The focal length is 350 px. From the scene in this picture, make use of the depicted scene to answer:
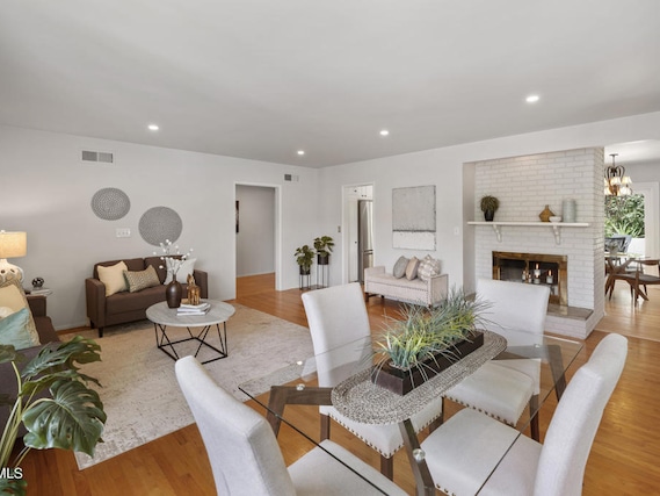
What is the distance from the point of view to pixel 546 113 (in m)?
3.53

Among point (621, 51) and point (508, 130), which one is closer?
point (621, 51)

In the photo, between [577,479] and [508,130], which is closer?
[577,479]

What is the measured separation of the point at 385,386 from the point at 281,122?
10.8 feet

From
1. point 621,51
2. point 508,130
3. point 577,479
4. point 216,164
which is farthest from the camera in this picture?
point 216,164

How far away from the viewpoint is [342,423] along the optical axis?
164 centimetres

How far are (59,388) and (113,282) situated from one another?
3.65 metres

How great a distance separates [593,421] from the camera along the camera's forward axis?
99 centimetres

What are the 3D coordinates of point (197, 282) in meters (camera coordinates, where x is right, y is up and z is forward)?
(-1.85, -0.49, 5.00)

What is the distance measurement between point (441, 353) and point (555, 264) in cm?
391

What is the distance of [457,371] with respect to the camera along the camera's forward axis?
62.3 inches

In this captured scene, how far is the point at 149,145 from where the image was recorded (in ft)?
17.0

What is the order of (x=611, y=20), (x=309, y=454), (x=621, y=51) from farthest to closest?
1. (x=621, y=51)
2. (x=611, y=20)
3. (x=309, y=454)

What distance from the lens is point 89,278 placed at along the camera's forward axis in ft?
15.6

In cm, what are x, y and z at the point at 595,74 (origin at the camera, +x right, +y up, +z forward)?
(204, 133, 260)

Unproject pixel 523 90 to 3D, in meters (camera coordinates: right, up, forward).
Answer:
(1.66, 1.35, 2.92)

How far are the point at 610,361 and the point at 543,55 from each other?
7.19ft

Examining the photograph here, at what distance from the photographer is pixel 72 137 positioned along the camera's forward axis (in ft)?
15.1

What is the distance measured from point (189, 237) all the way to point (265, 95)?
324 cm

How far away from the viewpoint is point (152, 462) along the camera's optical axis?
203cm

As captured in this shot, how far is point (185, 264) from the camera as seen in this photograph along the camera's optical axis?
5.05 metres

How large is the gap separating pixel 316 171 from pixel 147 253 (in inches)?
139

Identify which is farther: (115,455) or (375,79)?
(375,79)
